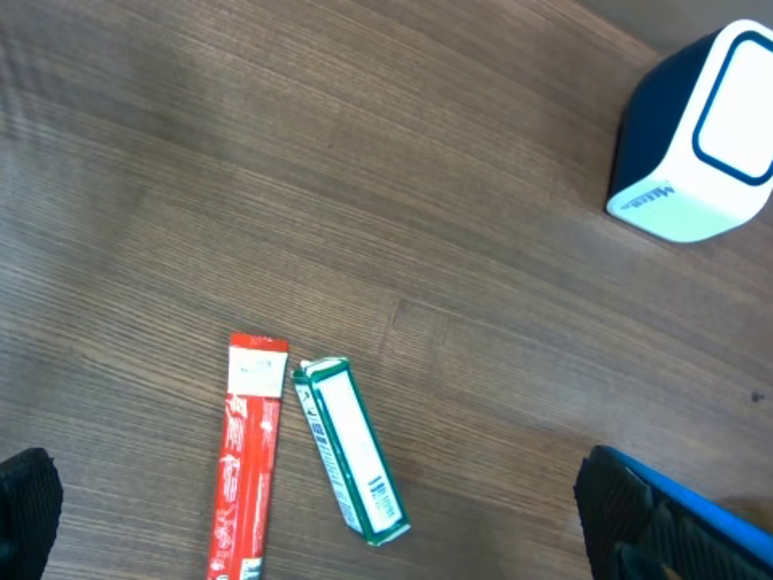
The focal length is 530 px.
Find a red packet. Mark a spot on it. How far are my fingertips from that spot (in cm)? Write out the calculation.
Where the fingertips would meet: pixel (316, 476), depth ≈ 9.5 cm
Red packet: pixel (258, 356), depth ≈ 28.9 cm
Ahead = object depth - fingertip depth = 28.9 - 9.5 = 19.4 cm
Right of the fingertips ≈ -3.4 cm
Down from the fingertips ≈ 0.2 cm
Straight-line distance = sqrt(ahead^2 + right^2 + down^2) = sqrt(19.4^2 + (-3.4)^2 + 0.2^2) = 19.7 cm
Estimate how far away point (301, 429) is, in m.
0.297
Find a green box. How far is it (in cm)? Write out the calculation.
Pixel: (364, 488)
Opposite edges: (316, 361), (385, 542)
Apparent span = sqrt((385 - 316)^2 + (542 - 361)^2) = 194 px
True span ≈ 9.9 cm
Depth = focal length * true span / apparent span = 530 * 9.9 / 194 = 27.0 cm
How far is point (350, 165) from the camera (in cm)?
33.1
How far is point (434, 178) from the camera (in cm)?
34.7
